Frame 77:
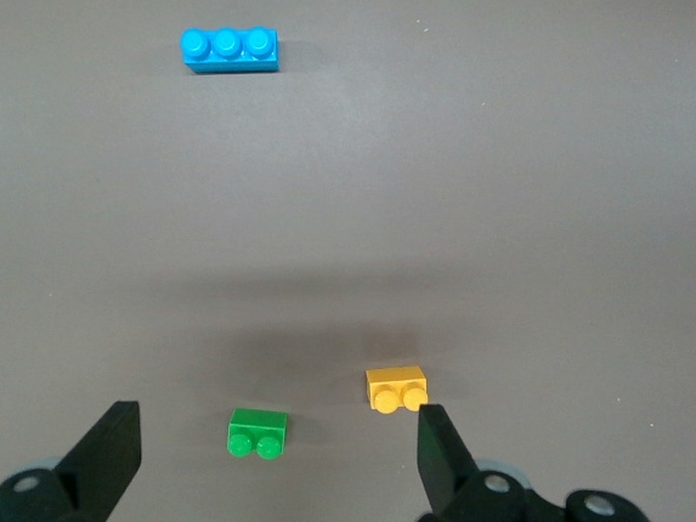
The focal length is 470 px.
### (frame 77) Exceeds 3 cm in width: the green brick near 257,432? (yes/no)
Yes

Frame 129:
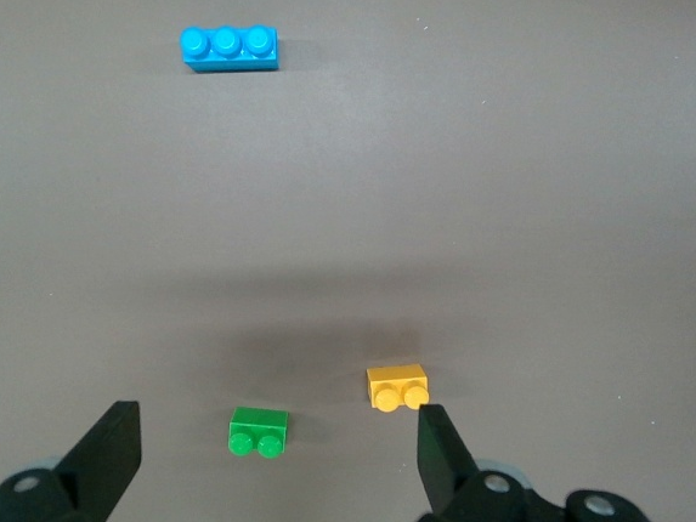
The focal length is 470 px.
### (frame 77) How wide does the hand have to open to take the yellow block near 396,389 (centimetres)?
6.5

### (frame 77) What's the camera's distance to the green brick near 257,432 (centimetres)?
51.7

